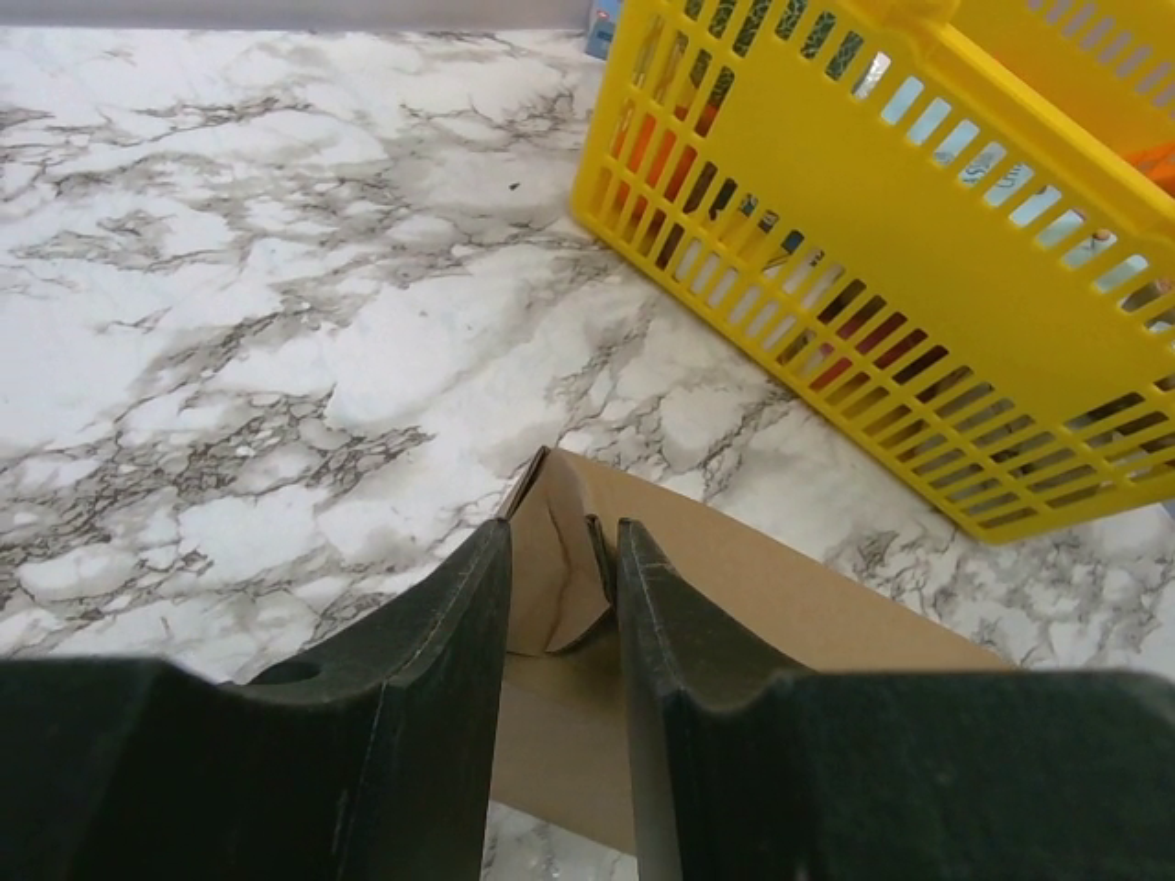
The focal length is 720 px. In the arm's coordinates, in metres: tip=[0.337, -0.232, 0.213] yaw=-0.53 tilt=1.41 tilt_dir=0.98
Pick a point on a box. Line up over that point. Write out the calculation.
Box: at (871, 632)
Spot straight below the gripper: (529, 577)
Gap right in the image ≈ 0.100 m
Gap up in the image ≈ -0.001 m
Image right, in the arm's axes = (cos(yaw), sin(yaw)) = (cos(-0.53), sin(-0.53)) = (0.863, -0.506)
Image up, in the arm's axes = (-sin(yaw), cos(yaw)) = (0.506, 0.863)
Move = gap right * image right + gap up * image up = 0.100 * (0.863, -0.506) + (-0.001) * (0.506, 0.863) = (0.086, -0.051) m
Target = tip + move = (0.337, -0.232) + (0.086, -0.051) = (0.423, -0.283) m
Length of the move = sqrt(0.086^2 + (-0.051)^2) = 0.100 m
Lined up to begin with (within 0.02 m)? 0.100 >= 0.02, so no
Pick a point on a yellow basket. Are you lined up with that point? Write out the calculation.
Yellow basket: at (895, 219)
Spot straight below the gripper: (529, 577)
Gap right in the image ≈ 0.192 m
Gap up in the image ≈ 0.227 m
Image right, in the arm's axes = (cos(yaw), sin(yaw)) = (cos(-0.53), sin(-0.53)) = (0.863, -0.506)
Image up, in the arm's axes = (-sin(yaw), cos(yaw)) = (0.506, 0.863)
Move = gap right * image right + gap up * image up = 0.192 * (0.863, -0.506) + 0.227 * (0.506, 0.863) = (0.281, 0.099) m
Target = tip + move = (0.337, -0.232) + (0.281, 0.099) = (0.618, -0.133) m
Length of the move = sqrt(0.281^2 + 0.099^2) = 0.298 m
Lined up (within 0.02 m)? 0.298 >= 0.02, so no
